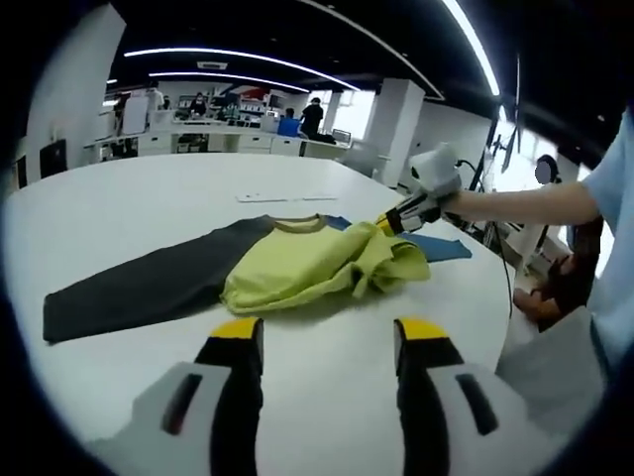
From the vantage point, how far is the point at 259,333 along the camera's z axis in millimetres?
93

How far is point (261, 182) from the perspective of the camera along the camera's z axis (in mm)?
590

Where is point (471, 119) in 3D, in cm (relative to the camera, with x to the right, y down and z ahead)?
(345.2, -269.6, 355.0)

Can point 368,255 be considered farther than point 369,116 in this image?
No

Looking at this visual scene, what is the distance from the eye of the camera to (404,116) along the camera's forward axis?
372.4cm

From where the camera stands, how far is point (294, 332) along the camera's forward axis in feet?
0.668

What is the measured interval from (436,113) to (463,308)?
5614 mm

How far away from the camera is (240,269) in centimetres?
25.7

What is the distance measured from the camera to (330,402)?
0.141 meters

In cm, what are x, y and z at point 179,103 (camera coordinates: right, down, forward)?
(-408.2, -358.0, 388.5)

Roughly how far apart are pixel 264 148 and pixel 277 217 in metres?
2.099

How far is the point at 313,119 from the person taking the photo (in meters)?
4.097

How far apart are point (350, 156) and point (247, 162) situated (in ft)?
7.833

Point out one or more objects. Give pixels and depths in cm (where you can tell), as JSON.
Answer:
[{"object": "pale strip", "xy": [287, 197], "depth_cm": 53.2}, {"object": "white table", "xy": [119, 208]}]

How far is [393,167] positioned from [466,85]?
2540mm

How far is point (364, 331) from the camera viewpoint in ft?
0.738

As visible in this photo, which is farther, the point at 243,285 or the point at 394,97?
the point at 394,97

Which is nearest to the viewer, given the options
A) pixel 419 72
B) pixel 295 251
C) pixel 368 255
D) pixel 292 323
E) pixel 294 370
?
pixel 294 370
